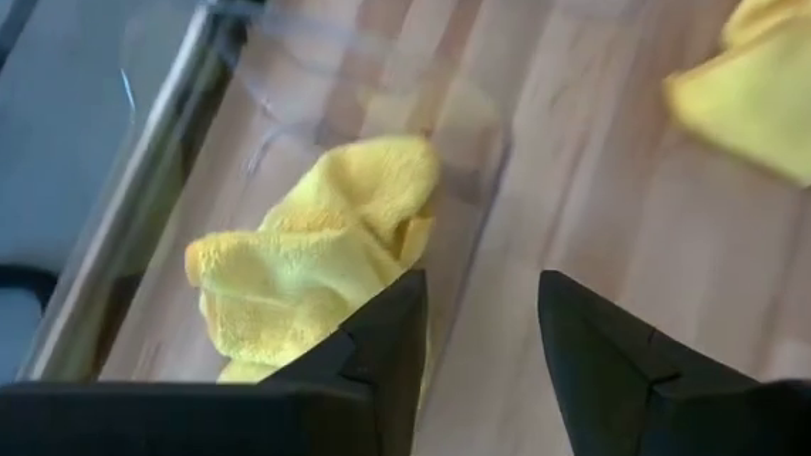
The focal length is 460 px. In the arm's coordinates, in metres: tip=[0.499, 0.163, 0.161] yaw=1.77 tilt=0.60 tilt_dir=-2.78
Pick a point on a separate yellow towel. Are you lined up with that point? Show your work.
Separate yellow towel: at (788, 101)
Going straight down, the gripper lands at: (495, 315)
Offset right in the image ≈ 0.160 m
Offset up in the image ≈ 0.109 m
Image right, in the arm's axes = (cos(yaw), sin(yaw)) = (cos(1.77), sin(1.77)) = (-0.198, 0.980)
Image up, in the arm's axes = (-sin(yaw), cos(yaw)) = (-0.980, -0.198)
Move = offset right × image right + offset up × image up = 0.160 × (-0.198, 0.980) + 0.109 × (-0.980, -0.198) = (-0.139, 0.135) m
Target = tip + move = (0.499, 0.163) + (-0.139, 0.135) = (0.360, 0.298) m
Length of the move = √((-0.139)² + 0.135²) = 0.194 m
Lined up (within 0.02 m)? 0.194 ≥ 0.02, so no
